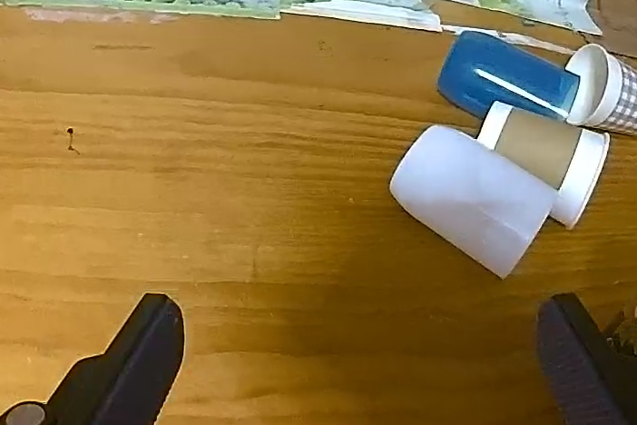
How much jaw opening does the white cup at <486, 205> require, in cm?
5.8 cm
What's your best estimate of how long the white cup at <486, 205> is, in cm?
8.7 cm
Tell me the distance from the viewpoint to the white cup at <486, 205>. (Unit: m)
0.302 m
